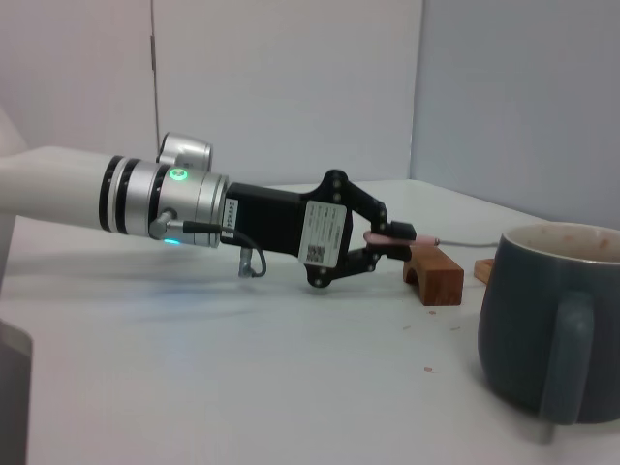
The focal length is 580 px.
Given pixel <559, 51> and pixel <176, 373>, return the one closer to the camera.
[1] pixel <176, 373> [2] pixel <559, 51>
[1]
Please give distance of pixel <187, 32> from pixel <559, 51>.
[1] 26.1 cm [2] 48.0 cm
[2]
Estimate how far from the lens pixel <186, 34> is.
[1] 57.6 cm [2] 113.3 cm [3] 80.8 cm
[3]
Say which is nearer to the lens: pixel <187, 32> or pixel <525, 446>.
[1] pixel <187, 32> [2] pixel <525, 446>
[2]
